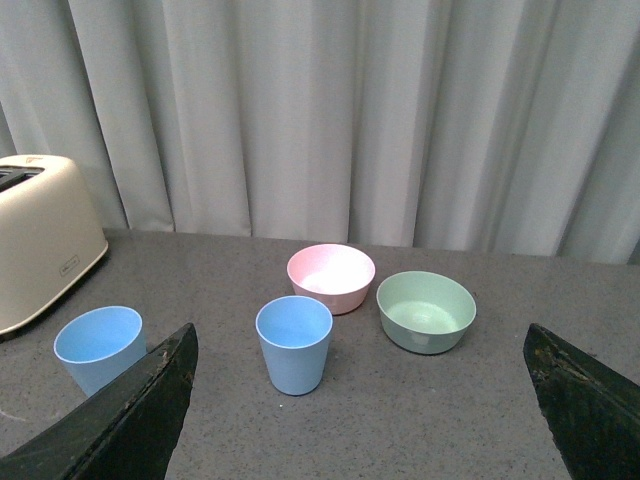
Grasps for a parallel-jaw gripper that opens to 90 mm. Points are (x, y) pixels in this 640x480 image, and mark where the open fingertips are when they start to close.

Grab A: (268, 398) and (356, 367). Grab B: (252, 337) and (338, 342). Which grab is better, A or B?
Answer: B

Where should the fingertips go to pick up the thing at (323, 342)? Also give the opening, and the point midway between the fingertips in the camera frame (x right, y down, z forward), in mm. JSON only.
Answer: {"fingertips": [[251, 342], [338, 338]], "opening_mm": 90, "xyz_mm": [-26, 99, 411]}

